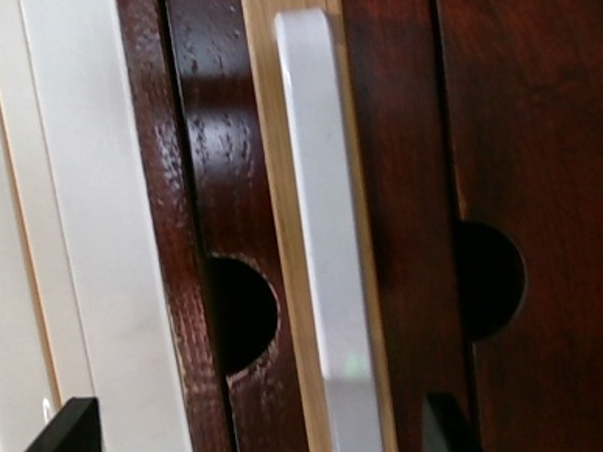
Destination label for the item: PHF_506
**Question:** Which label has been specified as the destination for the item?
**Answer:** The specified destination label is PHF_506.

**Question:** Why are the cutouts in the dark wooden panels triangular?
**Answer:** The cutouts are not triangular; they are roughly semicircular.

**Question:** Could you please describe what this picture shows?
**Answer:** The picture shows a close, tilted view of dark reddish-brown wooden panels with rounded cutouts, a long whitish bar set against a strip of lighter wood, and a pale surface on the left.

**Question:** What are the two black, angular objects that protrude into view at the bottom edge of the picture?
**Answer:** They appear to be the fingers of the gripper.

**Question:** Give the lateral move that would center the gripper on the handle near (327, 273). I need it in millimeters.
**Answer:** Right 19 millimeters

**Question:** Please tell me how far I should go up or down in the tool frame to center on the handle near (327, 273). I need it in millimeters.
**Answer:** Up 29 millimeters

